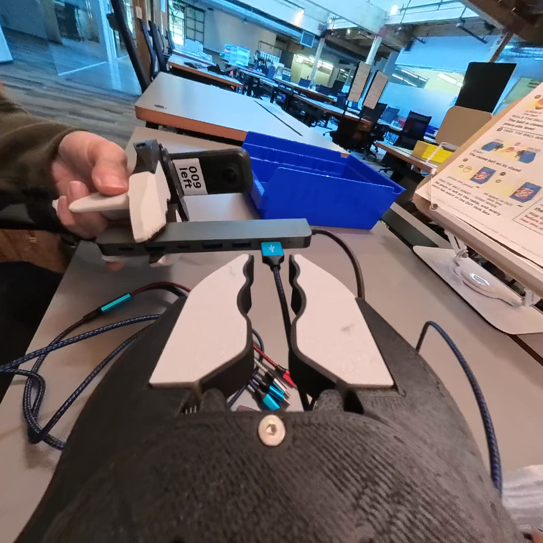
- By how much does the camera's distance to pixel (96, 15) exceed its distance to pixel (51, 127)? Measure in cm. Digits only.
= 410.0
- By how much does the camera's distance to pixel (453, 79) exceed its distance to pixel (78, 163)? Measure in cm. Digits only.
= 469.3
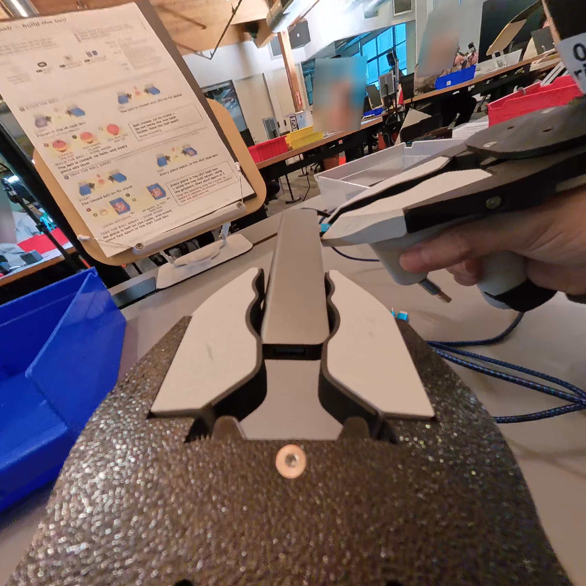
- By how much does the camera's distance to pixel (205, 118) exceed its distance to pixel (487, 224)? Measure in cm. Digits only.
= 35.0
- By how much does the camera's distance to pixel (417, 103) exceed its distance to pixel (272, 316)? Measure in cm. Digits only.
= 289.0
